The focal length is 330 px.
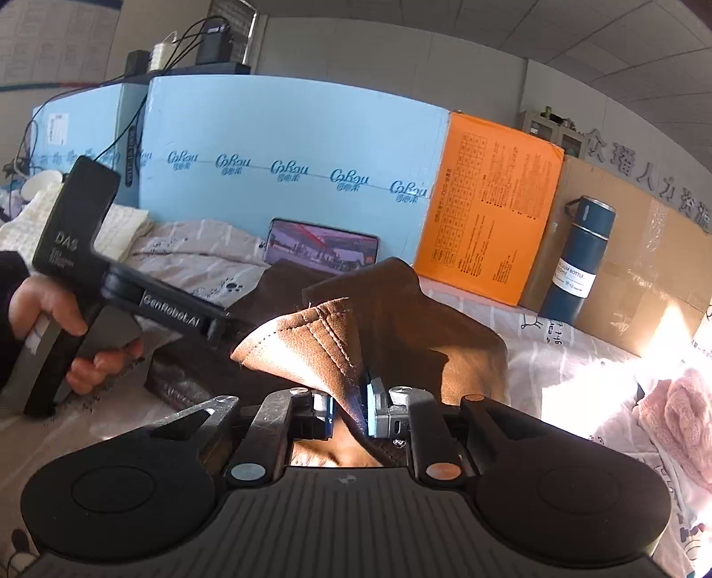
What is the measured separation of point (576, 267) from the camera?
0.379m

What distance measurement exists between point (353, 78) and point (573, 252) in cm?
358.1

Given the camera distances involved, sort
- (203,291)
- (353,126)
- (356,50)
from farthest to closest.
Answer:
(356,50)
(353,126)
(203,291)

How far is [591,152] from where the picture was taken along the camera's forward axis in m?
2.807

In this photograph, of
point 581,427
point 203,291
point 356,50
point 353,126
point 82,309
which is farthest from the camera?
point 356,50

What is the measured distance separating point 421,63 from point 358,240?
3.577 meters

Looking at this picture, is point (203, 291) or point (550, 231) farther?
point (550, 231)

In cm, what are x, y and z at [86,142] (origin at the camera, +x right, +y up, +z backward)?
(-48.3, 28.5, -42.6)

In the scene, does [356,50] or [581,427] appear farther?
[356,50]

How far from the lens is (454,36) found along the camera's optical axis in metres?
2.704

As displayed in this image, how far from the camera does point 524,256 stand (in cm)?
46.0

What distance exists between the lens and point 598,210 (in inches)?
13.36

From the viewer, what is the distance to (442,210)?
1.582 feet

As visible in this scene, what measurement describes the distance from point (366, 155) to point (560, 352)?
34.2cm

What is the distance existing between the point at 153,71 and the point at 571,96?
4.113m

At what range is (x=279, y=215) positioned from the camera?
44.0cm

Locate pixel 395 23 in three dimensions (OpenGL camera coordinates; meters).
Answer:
(0.540, 2.984, -2.706)

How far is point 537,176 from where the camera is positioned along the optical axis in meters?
0.412

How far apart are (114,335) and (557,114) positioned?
4.169 metres

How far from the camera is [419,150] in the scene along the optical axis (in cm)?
40.5

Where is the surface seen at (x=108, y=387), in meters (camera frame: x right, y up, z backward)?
(-0.171, -0.067, -0.189)

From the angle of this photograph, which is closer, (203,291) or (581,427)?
(581,427)

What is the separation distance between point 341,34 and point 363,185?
370.7cm
